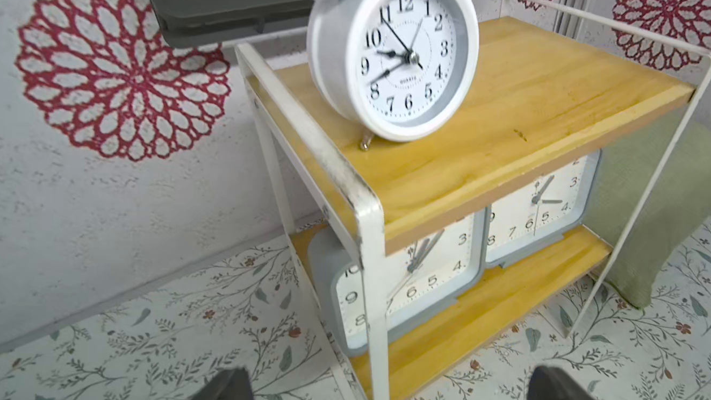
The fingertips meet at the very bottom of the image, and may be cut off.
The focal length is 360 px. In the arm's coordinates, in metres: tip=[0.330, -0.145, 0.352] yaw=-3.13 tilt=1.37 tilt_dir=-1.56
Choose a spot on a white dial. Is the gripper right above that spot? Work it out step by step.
White dial: pixel (411, 38)
Spot straight below the gripper: below the image
Gap right in the image: about 0.005 m
Gap up in the image: about 0.145 m
Image right, in the arm's axes = (cos(yaw), sin(yaw)) = (cos(-3.13), sin(-3.13)) = (-1.000, -0.012)
Image up, in the arm's axes = (-sin(yaw), cos(yaw)) = (0.012, -1.000)
Move = gap right * image right + gap up * image up = 0.005 * (-1.000, -0.012) + 0.145 * (0.012, -1.000) = (-0.003, -0.145) m
Target = tip + move = (0.330, -0.145) + (-0.003, -0.145) = (0.327, -0.290) m
Distance to move = sqrt((-0.003)^2 + (-0.145)^2) = 0.145 m
Lined up (within 0.02 m)? 0.145 >= 0.02, so no
